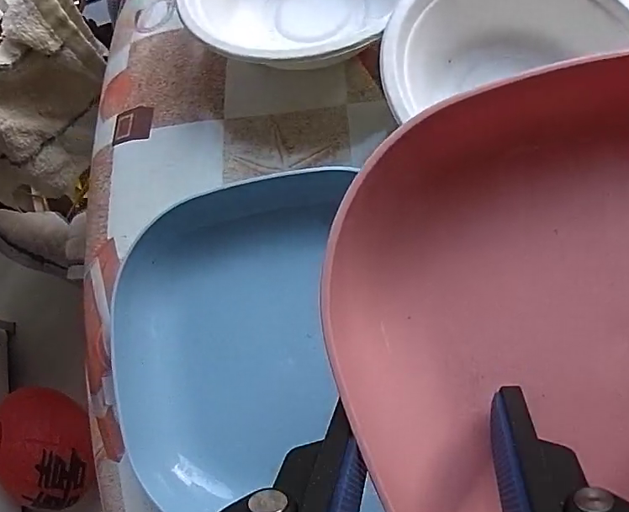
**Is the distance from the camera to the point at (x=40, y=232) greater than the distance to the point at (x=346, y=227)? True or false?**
True.

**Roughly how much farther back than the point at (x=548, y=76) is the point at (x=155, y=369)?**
0.107 meters.

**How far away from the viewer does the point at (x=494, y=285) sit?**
0.125 meters.

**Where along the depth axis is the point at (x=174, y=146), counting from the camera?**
0.261 meters.

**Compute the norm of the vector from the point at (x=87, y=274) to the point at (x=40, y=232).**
0.480 meters.

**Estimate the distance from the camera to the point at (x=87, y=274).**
0.260 meters.

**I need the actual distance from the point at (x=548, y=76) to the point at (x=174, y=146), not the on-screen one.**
0.198 meters.

